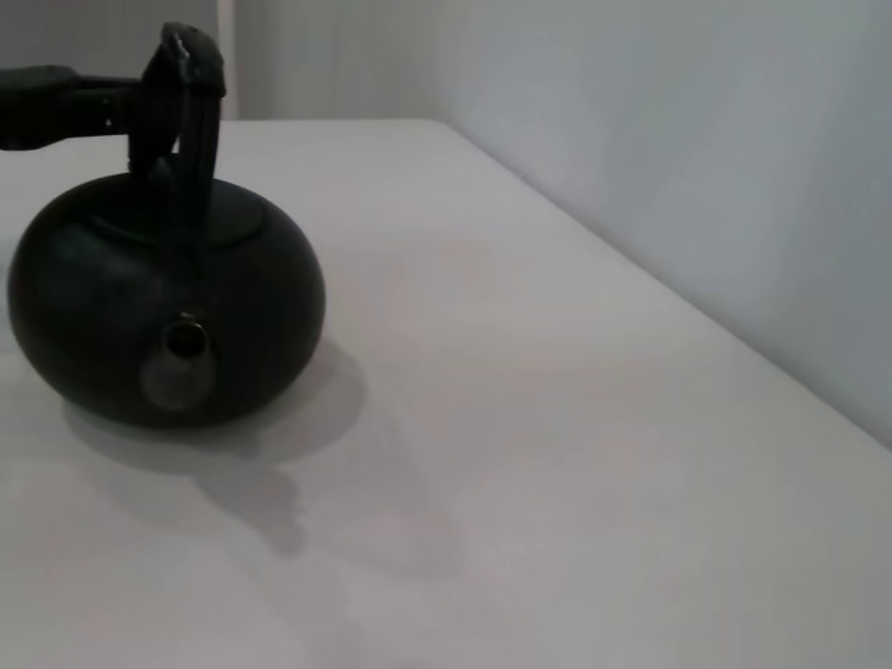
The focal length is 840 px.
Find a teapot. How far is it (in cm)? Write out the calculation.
Pixel: (165, 308)
Edge pixels: (104, 78), (202, 426)
Size in pixels = sqrt((202 - 104)**2 + (426 - 78)**2) = 362 px
Physical size ~ 14.6 cm
Depth = focal length * physical size / size in pixels = 840 * 14.6 / 362 = 33.9 cm
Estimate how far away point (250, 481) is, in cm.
34.8
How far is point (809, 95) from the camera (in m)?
0.43
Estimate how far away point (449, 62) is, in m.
0.76
